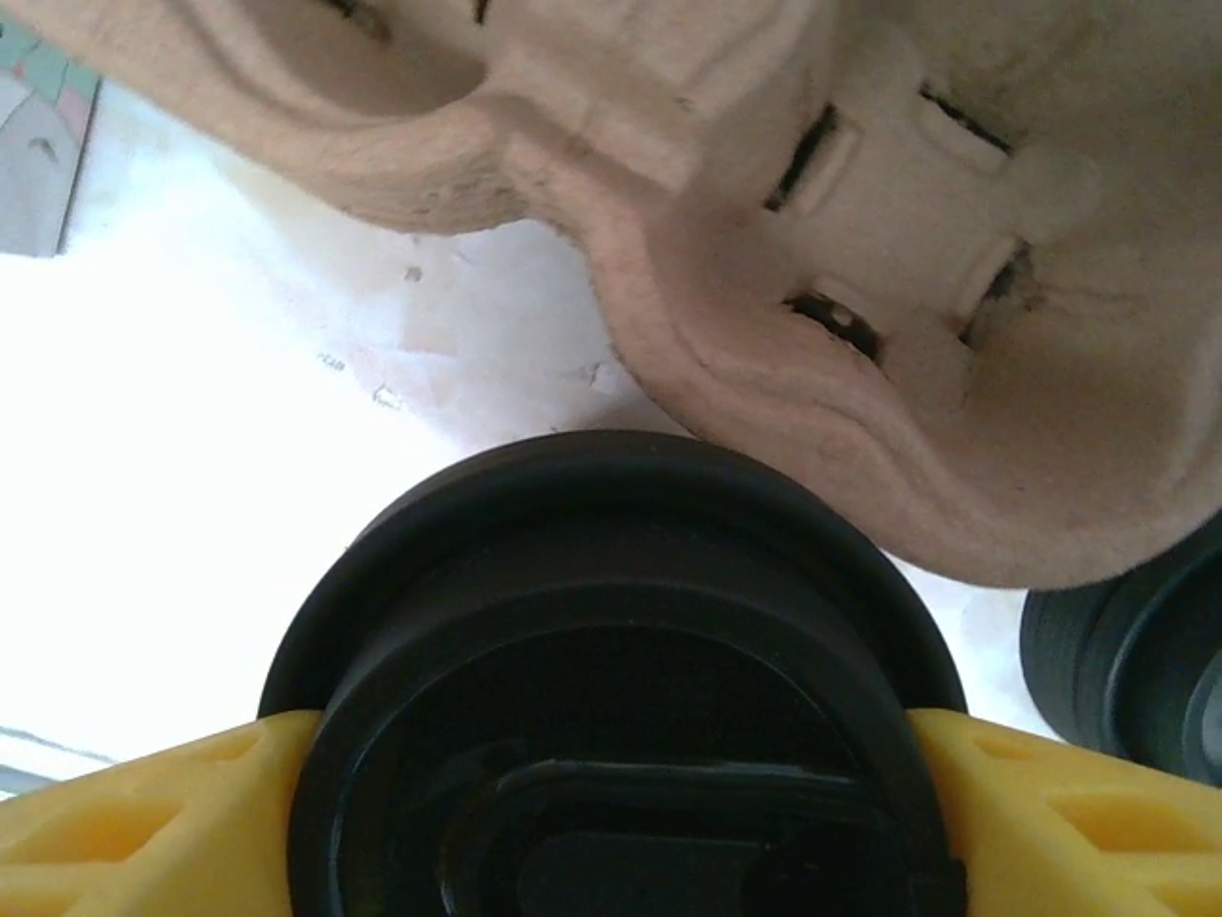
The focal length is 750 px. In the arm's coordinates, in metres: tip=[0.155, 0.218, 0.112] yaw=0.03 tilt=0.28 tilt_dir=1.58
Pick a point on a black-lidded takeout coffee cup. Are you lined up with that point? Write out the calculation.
Black-lidded takeout coffee cup: at (611, 629)
Where the gripper would land: (616, 750)
Error right in the picture ≈ 0.000 m
Error up in the picture ≈ 0.020 m
Picture right, in the arm's axes = (cos(yaw), sin(yaw)) = (cos(0.03), sin(0.03)) = (1.000, 0.030)
Picture up, in the arm's axes = (-sin(yaw), cos(yaw)) = (-0.030, 1.000)
Move = error right * picture right + error up * picture up = 0.000 * (1.000, 0.030) + 0.020 * (-0.030, 1.000) = (-0.001, 0.020) m
Goal = tip + move = (0.155, 0.218) + (-0.001, 0.020) = (0.154, 0.238) m
Distance to move = sqrt((-0.001)^2 + 0.020^2) = 0.02002 m
Lined up (within 0.02 m)? 0.02002 >= 0.02, so no
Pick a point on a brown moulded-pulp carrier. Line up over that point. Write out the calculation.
Brown moulded-pulp carrier: at (917, 327)
Where the gripper would land: (616, 750)
Error right in the picture ≈ 0.058 m
Error up in the picture ≈ 0.052 m
Picture right, in the arm's axes = (cos(yaw), sin(yaw)) = (cos(0.03), sin(0.03)) = (1.000, 0.030)
Picture up, in the arm's axes = (-sin(yaw), cos(yaw)) = (-0.030, 1.000)
Move = error right * picture right + error up * picture up = 0.058 * (1.000, 0.030) + 0.052 * (-0.030, 1.000) = (0.056, 0.054) m
Goal = tip + move = (0.155, 0.218) + (0.056, 0.054) = (0.211, 0.272) m
Distance to move = sqrt(0.056^2 + 0.054^2) = 0.078 m
Already lined up (within 0.02 m)? 0.078 >= 0.02, so no
